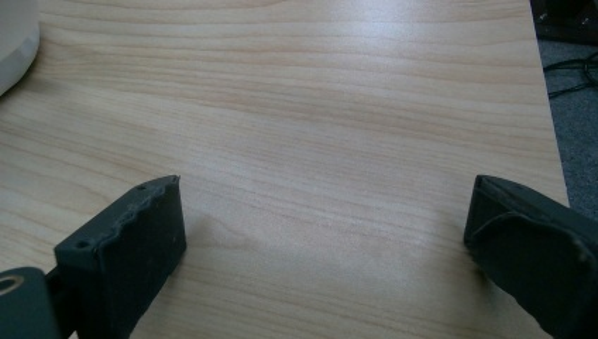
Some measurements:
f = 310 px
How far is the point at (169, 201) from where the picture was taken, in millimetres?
Its depth is about 78 mm.
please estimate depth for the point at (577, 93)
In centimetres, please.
About 98.1 cm from the camera.
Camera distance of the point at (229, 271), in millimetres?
I'd say 93 mm.
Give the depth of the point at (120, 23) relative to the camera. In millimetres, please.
The camera is 147 mm from the point at (120, 23).
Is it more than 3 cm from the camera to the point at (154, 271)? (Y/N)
Y
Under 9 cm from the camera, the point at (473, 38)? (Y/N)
N
